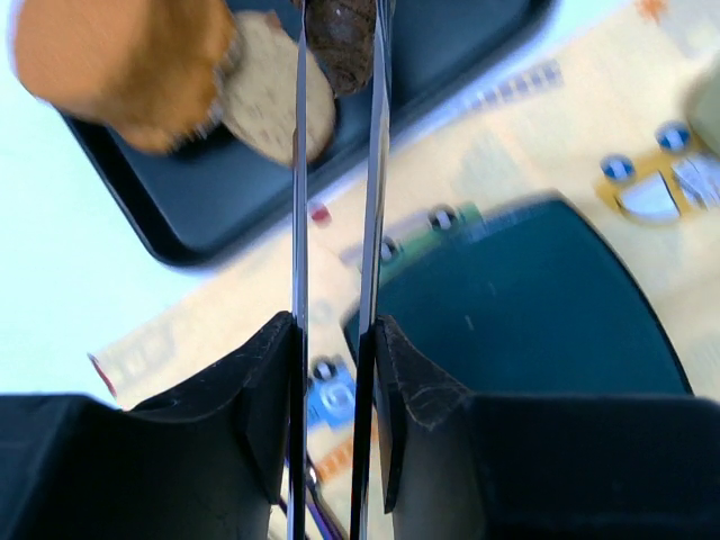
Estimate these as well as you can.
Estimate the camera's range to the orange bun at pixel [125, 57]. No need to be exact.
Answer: Approximately 24 centimeters
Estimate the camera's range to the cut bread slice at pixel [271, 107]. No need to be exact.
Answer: Approximately 30 centimeters
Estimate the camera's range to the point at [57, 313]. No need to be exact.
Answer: Approximately 36 centimeters
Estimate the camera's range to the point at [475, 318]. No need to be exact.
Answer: Approximately 30 centimeters
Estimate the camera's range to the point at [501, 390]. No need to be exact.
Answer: Approximately 29 centimeters
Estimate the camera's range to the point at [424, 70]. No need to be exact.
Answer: Approximately 31 centimeters
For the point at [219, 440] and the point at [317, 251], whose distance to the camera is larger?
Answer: The point at [317, 251]
